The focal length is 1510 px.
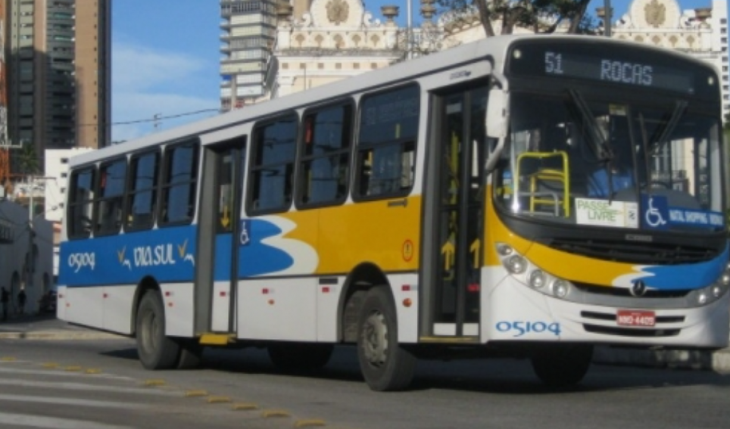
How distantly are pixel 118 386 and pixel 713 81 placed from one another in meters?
6.97

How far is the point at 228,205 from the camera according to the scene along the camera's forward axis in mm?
19266

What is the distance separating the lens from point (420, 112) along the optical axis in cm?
1497

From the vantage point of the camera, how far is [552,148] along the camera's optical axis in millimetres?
13781

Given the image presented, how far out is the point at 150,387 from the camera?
53.3ft

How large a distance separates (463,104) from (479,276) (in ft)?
5.71

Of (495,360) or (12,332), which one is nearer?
(495,360)

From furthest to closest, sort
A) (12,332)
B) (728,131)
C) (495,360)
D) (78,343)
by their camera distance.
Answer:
(12,332) > (78,343) > (495,360) > (728,131)

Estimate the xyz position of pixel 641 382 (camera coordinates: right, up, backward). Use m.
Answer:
(3.19, -1.94, -17.48)

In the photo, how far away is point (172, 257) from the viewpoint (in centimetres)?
2038

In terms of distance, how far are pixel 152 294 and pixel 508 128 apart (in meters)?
8.81

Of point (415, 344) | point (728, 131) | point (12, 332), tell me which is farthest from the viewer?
point (12, 332)

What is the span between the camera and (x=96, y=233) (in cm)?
2319

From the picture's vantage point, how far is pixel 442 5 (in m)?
31.5

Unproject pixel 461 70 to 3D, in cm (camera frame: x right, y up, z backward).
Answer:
(92, 138, -1445)

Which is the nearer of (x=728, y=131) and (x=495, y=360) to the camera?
(x=728, y=131)

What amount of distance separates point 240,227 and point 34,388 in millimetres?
3826

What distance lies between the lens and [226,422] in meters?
12.7

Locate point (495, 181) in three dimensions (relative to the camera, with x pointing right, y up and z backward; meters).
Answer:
(1.18, 0.30, -13.76)

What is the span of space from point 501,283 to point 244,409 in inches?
102

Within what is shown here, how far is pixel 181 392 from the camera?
615 inches

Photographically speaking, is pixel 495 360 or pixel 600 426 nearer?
pixel 600 426

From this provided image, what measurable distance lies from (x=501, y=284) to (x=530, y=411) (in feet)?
3.80
